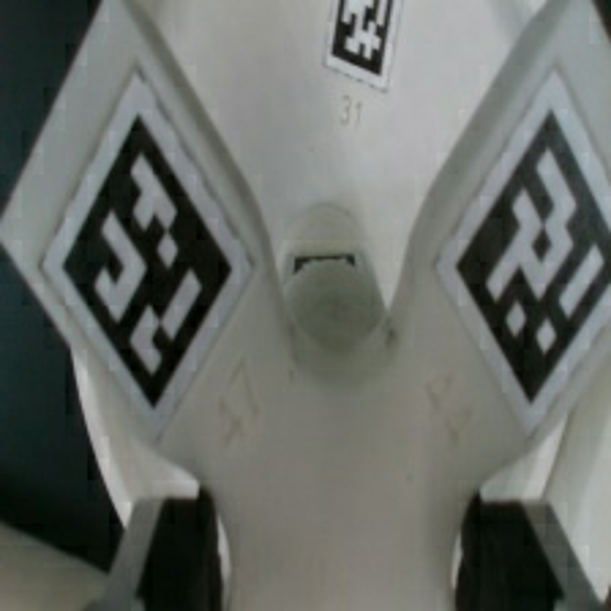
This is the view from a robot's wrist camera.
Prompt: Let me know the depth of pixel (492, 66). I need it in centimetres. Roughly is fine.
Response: 17 centimetres.

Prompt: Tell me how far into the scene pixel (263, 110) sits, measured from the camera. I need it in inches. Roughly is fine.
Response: 7 inches.

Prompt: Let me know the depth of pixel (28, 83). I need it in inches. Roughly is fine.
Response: 7 inches.

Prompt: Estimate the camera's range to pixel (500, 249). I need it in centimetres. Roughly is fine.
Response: 6 centimetres.

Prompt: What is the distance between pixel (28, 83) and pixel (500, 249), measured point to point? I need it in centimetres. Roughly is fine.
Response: 18 centimetres.

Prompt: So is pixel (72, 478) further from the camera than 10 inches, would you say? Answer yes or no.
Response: No.

